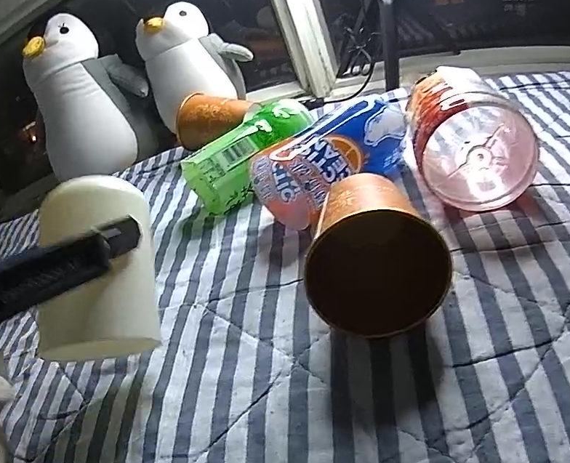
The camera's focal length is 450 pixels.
- the spot at (x=38, y=49) range from camera: 54.4 centimeters.
- the spot at (x=325, y=397) camera distance: 21.3 centimeters.
- depth margin the spot at (x=91, y=100) over the spot at (x=514, y=306): 37.5 centimeters.
- camera range gap the spot at (x=142, y=157) over the spot at (x=62, y=309): 44.0 centimeters.
- true distance the spot at (x=325, y=397) to the spot at (x=38, y=49): 62.0 centimeters.
- the spot at (x=424, y=318) range from camera: 22.6 centimeters.
- the spot at (x=142, y=157)–the spot at (x=91, y=100) distance: 12.1 centimeters.
